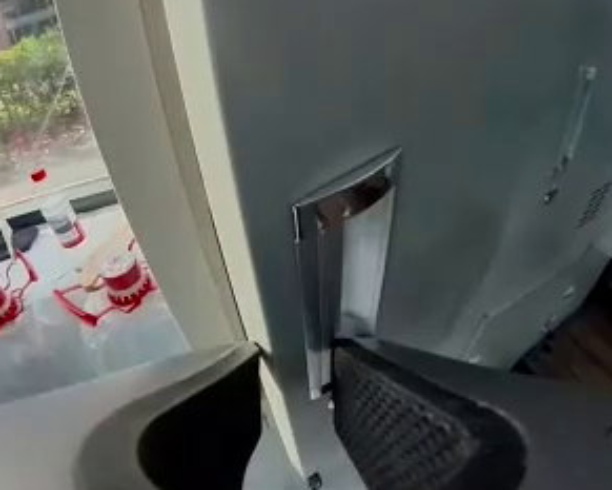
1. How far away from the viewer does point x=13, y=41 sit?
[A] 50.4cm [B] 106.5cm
A
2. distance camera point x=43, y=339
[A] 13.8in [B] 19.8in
B
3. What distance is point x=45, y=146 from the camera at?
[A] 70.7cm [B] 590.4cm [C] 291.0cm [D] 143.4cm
A
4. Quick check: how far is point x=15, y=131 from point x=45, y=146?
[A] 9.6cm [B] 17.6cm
A
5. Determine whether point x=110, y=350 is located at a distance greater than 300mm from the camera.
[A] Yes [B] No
A
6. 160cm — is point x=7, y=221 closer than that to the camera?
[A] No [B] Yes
B
